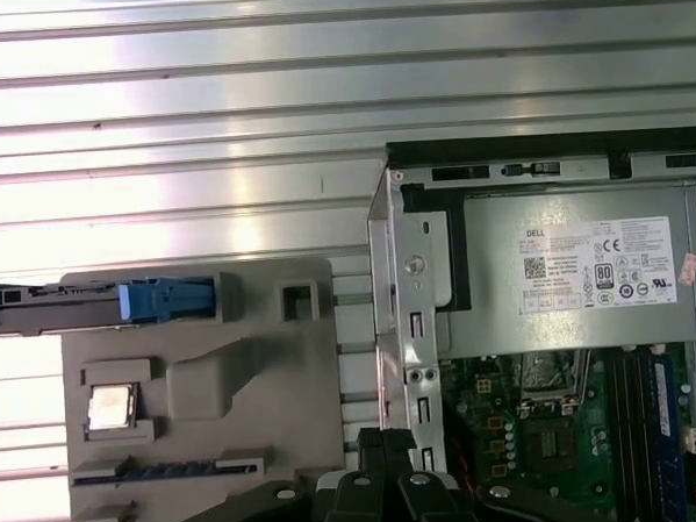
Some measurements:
**Depth of pixel [524, 319] from the viewer?**
22.0 centimeters

**I need to know if pixel [442, 500] is closer than 20 centimeters to the camera. Answer yes or no.**
yes

**Tell me the distance from the viewpoint to pixel [510, 100].**
39.0 centimeters

**Give me the range from the camera to pixel [609, 505].**
35.2 centimeters

